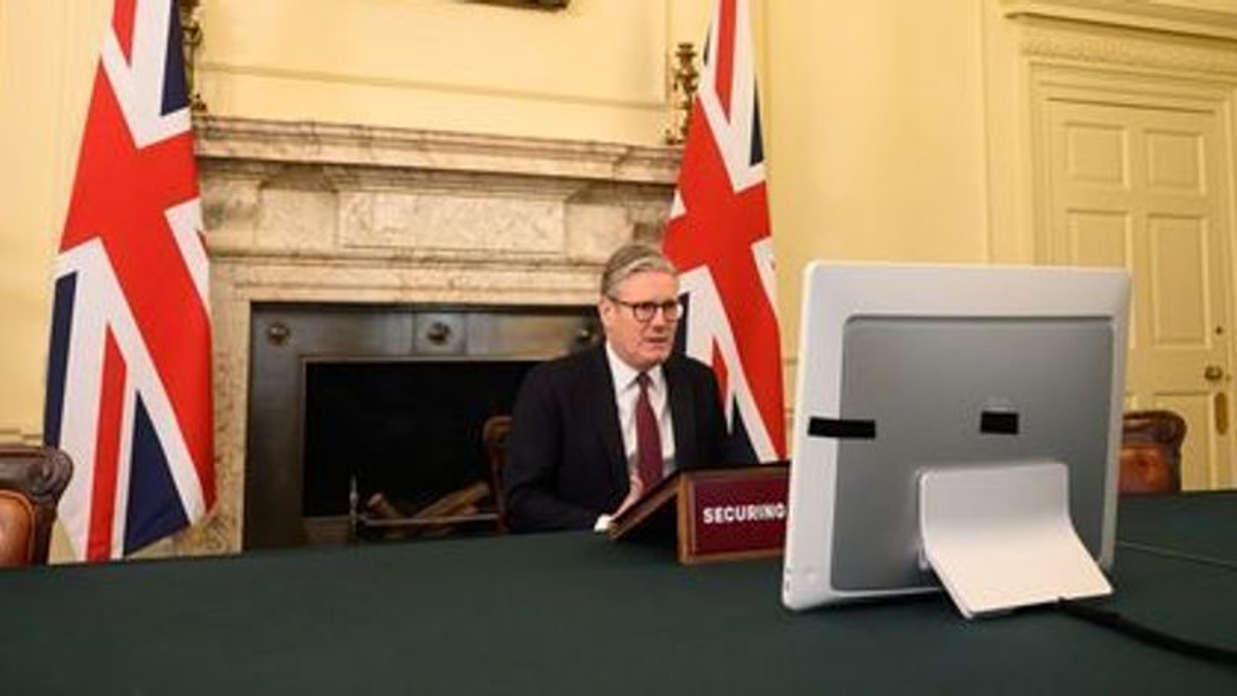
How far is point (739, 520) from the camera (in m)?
1.330
